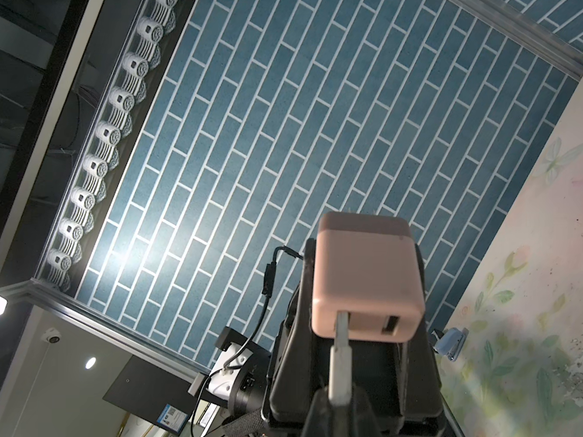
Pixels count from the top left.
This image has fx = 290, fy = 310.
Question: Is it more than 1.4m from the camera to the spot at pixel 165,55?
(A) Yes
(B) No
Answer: B

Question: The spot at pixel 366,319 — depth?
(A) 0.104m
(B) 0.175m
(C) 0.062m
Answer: A

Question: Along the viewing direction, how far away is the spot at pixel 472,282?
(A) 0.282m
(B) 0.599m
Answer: B

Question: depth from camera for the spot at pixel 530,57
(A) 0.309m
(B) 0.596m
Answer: B

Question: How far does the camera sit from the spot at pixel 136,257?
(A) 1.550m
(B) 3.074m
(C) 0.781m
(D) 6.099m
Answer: C

